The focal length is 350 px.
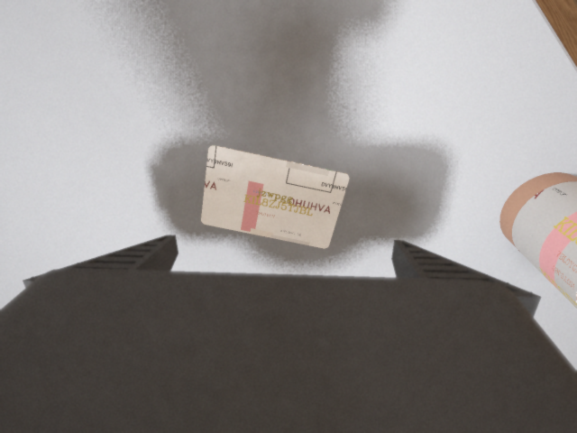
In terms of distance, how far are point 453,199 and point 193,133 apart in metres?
0.16

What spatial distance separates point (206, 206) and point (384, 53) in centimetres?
13.5

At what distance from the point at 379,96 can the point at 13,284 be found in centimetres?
29.0

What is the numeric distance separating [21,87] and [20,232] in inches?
3.95

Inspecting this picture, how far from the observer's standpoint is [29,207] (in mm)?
233

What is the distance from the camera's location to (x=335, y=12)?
175 mm

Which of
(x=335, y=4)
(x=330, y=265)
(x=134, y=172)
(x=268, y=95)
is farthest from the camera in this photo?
(x=330, y=265)

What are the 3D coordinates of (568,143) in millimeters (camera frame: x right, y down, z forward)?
(158, -41, 198)

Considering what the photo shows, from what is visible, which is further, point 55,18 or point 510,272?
point 510,272

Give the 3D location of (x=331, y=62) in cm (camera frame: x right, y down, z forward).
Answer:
(2.3, -8.1, 18.5)

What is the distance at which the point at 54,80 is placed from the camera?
0.20 meters

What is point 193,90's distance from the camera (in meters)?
0.19

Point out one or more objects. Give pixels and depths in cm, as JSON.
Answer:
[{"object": "card", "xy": [271, 197], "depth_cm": 22.0}]

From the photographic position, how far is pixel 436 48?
0.18m

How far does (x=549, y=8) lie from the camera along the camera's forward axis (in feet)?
2.38

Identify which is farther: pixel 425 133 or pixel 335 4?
pixel 425 133

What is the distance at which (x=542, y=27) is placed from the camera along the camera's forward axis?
173 mm

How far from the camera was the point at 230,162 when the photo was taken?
21.1cm
